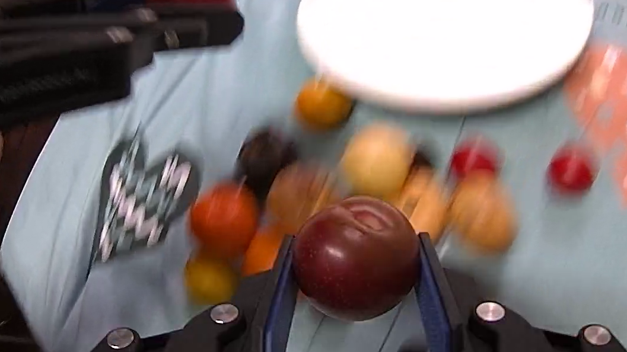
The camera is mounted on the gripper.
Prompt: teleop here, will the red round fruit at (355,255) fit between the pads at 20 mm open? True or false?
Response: false

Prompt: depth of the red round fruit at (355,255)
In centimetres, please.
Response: approx. 9.8 cm

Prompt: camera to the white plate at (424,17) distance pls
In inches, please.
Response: approx. 11.9 in

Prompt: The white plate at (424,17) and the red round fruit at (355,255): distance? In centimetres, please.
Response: approx. 25.8 cm

